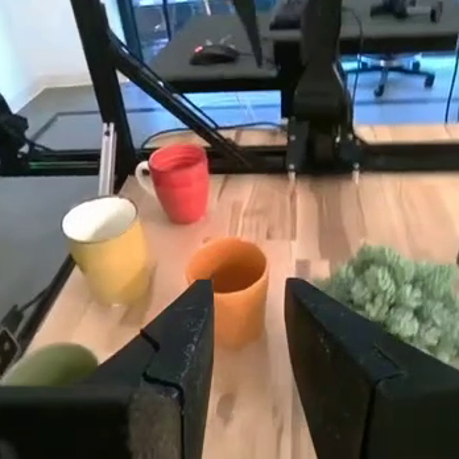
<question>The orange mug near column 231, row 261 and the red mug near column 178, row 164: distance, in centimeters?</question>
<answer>around 21.9 centimeters</answer>
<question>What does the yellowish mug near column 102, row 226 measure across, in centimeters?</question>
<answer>around 8.4 centimeters</answer>
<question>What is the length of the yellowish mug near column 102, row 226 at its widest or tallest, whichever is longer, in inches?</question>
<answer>around 5.4 inches</answer>
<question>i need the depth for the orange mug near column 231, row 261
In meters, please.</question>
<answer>around 0.490 meters</answer>
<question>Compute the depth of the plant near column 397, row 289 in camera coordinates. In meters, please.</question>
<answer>around 0.352 meters</answer>
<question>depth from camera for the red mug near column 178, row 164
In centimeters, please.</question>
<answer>around 64.9 centimeters</answer>
